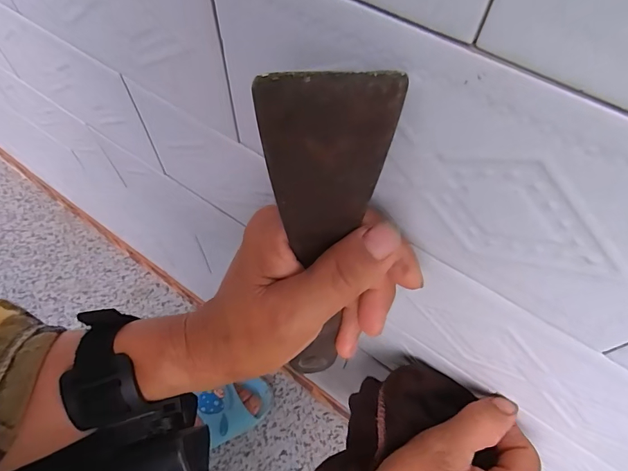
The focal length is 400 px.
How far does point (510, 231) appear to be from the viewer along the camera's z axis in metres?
0.152

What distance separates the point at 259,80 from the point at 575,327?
6.33 inches

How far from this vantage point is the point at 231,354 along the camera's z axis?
181 mm

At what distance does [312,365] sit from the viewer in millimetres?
244

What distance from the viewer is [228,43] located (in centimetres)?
17.5

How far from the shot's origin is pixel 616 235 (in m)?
0.125

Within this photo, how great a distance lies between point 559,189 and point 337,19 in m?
0.090

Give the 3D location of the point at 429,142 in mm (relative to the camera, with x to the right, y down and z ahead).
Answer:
(41, -33, 144)

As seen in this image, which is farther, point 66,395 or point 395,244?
point 66,395

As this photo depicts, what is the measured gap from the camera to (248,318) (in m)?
0.171

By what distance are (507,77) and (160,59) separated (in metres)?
0.178

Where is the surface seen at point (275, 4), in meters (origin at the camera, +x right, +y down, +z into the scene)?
(-0.014, -0.081, 0.142)

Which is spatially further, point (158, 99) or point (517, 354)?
point (158, 99)

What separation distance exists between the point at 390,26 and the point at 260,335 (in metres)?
0.124

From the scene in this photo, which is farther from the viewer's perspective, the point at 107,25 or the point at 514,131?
the point at 107,25

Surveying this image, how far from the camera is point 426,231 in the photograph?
18.6cm

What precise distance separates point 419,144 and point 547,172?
0.140 ft

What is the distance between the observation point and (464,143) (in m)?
0.136

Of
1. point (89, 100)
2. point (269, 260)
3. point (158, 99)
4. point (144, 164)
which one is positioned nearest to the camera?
point (269, 260)

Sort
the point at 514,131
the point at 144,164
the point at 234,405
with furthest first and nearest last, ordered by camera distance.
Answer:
1. the point at 234,405
2. the point at 144,164
3. the point at 514,131

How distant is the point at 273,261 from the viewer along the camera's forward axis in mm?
175

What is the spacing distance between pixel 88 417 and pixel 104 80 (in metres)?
0.215

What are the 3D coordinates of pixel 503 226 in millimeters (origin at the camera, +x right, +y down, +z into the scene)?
(72, -3, 153)
